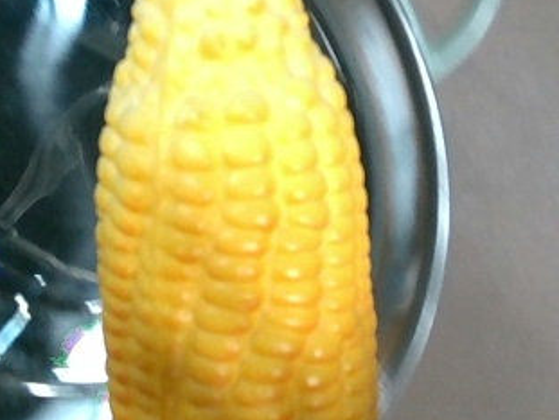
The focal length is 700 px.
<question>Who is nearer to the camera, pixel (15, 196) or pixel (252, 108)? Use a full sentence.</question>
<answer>Between pixel (15, 196) and pixel (252, 108), the one that comes first in depth is pixel (252, 108).</answer>
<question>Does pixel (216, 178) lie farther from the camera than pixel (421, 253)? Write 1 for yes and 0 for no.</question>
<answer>0</answer>
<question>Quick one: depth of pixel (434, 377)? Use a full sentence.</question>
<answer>Pixel (434, 377) has a depth from the camera of 357 millimeters.</answer>
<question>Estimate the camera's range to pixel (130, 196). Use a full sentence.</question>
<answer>The camera depth at pixel (130, 196) is 99 millimeters.</answer>
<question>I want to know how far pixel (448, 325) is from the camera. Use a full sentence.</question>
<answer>Looking through the camera, pixel (448, 325) is about 348 millimeters away.</answer>
